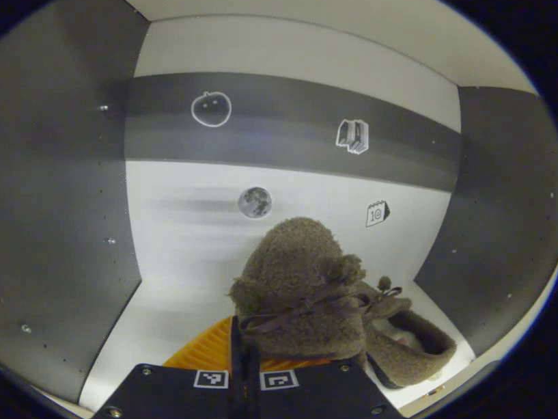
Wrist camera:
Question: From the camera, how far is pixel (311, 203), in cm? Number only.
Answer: 25.3

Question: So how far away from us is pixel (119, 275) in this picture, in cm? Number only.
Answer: 20.6

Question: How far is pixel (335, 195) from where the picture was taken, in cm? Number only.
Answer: 25.5

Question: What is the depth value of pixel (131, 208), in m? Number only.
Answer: 0.219

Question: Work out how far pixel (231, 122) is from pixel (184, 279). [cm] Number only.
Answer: 23.9

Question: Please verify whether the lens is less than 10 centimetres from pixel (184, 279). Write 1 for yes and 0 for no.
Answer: 0

